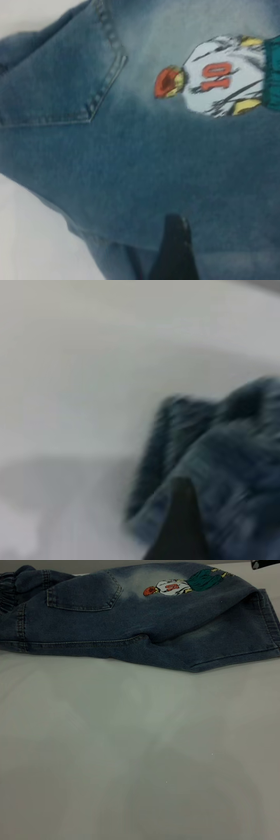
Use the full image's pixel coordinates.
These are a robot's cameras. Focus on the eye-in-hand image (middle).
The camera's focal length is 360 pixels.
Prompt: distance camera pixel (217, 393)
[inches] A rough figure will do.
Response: About 12 in

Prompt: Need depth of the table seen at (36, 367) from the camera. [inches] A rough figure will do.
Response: About 10 in

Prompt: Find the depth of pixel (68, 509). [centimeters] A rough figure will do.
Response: About 23 cm

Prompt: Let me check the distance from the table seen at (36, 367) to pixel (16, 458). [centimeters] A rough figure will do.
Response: About 7 cm

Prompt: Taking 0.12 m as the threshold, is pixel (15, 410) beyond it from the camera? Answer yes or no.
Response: Yes

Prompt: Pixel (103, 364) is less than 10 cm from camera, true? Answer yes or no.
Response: No

